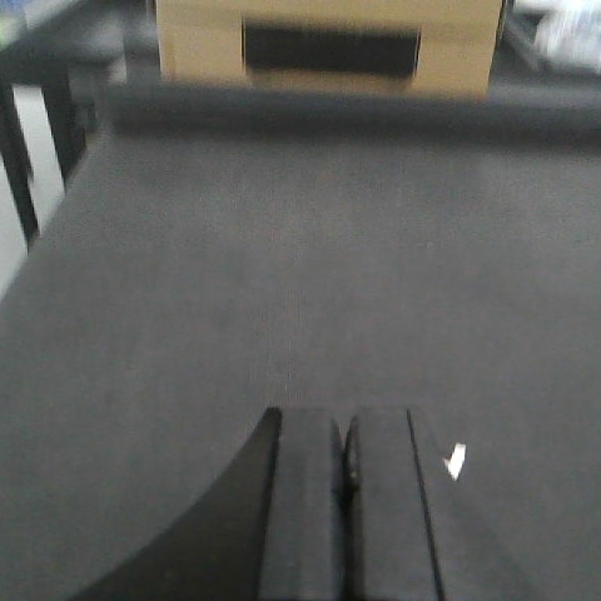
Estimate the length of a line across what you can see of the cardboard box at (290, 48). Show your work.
Physical span ≈ 45.8 cm
Opposite edges: (160, 48), (493, 48)
Span in the image = 493 - 160 = 333 px
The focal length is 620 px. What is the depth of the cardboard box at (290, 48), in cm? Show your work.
Distance = focal length * physical span / span in the image = 620 * 45.8 / 333 = 85.3 cm
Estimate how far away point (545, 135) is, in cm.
92.8
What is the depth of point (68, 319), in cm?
57.5
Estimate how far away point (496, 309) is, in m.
0.619
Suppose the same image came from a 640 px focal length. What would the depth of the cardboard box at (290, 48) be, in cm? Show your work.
Distance = focal length * physical span / span in the image = 640 * 45.8 / 333 = 88.0 cm
